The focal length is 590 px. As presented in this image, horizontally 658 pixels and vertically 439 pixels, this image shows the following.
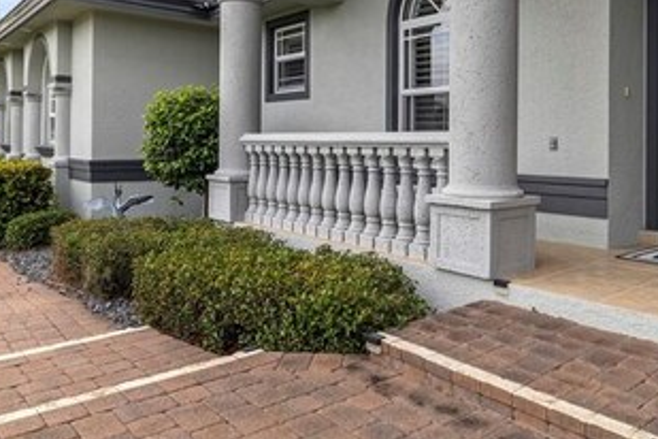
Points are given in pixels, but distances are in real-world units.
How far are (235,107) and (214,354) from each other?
10.8 ft

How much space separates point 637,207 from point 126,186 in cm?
756

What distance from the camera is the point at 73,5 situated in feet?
29.1

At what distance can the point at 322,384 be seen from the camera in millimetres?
3389

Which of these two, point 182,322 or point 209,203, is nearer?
point 182,322

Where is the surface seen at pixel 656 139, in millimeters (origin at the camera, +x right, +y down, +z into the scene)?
(2910, -711, 4969)

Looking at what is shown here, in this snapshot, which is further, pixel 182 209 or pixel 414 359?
pixel 182 209

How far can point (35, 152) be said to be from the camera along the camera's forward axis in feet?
44.2

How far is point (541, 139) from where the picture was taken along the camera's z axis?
18.0 ft

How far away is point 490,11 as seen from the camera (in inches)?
154

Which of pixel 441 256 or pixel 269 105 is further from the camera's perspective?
pixel 269 105

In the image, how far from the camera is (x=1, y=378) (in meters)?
3.93

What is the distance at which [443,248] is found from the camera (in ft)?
14.3

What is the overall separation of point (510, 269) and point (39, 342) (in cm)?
351

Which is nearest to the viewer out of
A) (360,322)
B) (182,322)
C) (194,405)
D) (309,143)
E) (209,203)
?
(194,405)

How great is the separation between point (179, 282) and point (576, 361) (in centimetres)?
282

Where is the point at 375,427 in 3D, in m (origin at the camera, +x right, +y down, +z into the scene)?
(0.23, 0.95, 2.92)

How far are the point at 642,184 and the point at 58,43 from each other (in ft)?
30.5

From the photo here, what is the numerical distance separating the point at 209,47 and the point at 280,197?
5.25 m

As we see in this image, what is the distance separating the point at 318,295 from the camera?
392cm

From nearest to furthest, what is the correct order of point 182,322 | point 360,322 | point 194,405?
point 194,405 < point 360,322 < point 182,322

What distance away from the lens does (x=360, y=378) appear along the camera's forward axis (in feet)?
11.3

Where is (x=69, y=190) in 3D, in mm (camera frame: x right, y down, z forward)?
(-4305, -552, 10391)
